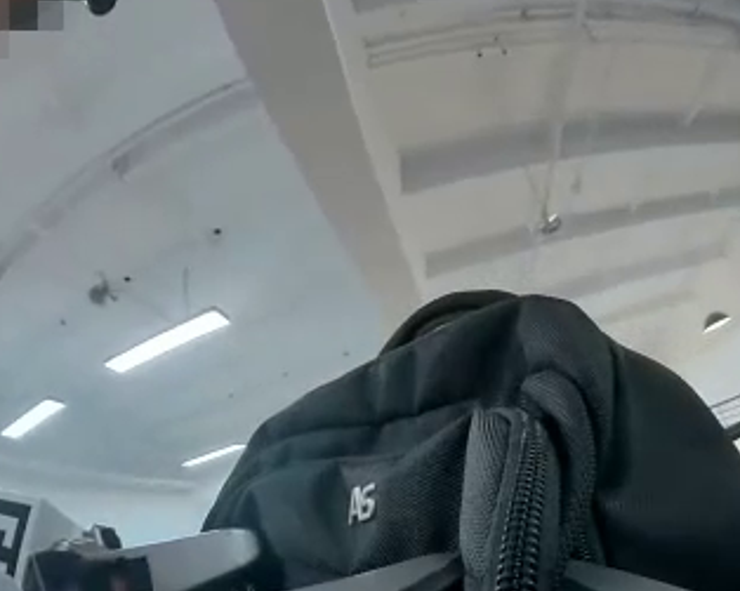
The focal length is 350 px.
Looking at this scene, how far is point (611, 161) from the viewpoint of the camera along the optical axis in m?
3.086

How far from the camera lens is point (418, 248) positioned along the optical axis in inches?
155.10

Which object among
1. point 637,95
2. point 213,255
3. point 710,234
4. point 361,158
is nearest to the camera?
point 361,158

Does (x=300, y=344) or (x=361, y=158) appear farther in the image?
(x=300, y=344)

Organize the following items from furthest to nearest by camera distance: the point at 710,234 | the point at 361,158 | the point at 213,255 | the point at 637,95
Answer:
the point at 710,234 > the point at 213,255 > the point at 637,95 > the point at 361,158

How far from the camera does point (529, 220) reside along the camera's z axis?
12.438 feet

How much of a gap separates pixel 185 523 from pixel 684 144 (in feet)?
29.283

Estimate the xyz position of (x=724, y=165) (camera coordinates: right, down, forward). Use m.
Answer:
(4.123, -1.941, 3.026)

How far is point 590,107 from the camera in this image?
2.560 m

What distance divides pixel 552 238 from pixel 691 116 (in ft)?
6.838

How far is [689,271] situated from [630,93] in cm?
462.6

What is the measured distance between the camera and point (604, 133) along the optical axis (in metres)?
2.755

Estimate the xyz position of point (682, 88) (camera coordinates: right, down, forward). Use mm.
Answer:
(2516, -2063, 2278)

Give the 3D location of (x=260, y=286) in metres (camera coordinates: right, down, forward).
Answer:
(-1.146, -0.114, 3.950)

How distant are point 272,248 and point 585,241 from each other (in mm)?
3736

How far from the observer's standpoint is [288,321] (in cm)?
457.6

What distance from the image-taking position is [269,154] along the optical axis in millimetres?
2674

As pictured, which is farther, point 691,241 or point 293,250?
point 691,241

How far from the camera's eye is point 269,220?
3.236 m

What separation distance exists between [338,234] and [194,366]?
14.253 ft

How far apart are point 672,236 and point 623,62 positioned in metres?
3.494

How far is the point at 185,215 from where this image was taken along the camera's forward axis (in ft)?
9.750
